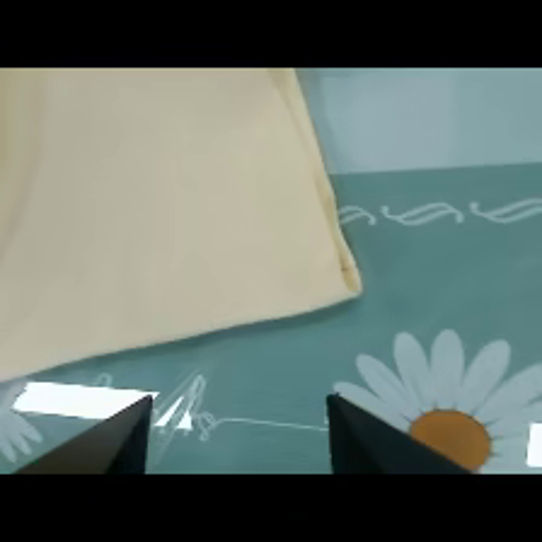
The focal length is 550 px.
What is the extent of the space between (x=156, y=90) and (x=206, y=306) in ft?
0.375

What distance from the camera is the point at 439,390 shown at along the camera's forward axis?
10.96 inches

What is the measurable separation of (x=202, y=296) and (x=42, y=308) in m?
0.116

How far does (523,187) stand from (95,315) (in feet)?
0.788

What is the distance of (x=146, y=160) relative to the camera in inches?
11.35

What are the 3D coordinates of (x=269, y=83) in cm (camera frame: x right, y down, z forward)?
(1.6, -9.8, 25.0)

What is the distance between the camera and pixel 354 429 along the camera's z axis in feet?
0.541

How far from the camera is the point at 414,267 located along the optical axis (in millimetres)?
259

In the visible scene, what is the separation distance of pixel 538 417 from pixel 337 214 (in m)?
0.137

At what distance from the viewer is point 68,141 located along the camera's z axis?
0.988 feet

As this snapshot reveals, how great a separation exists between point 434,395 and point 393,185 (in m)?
0.109

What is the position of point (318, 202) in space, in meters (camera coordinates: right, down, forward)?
(0.039, -0.047, 0.263)

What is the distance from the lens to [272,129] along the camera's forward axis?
25.8 centimetres

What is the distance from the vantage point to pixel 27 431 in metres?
0.407

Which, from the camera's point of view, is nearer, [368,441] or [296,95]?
[368,441]

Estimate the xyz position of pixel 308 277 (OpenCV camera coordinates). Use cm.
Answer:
(3.7, -1.2, 28.0)

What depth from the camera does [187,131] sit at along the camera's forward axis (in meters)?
0.274

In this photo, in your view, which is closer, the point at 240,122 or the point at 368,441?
the point at 368,441

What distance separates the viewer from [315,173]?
0.258 m

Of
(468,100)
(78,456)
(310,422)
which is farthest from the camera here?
(310,422)

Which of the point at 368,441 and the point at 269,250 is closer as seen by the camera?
the point at 368,441

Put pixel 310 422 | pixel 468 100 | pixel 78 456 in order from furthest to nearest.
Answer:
pixel 310 422, pixel 468 100, pixel 78 456

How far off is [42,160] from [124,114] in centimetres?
6.2
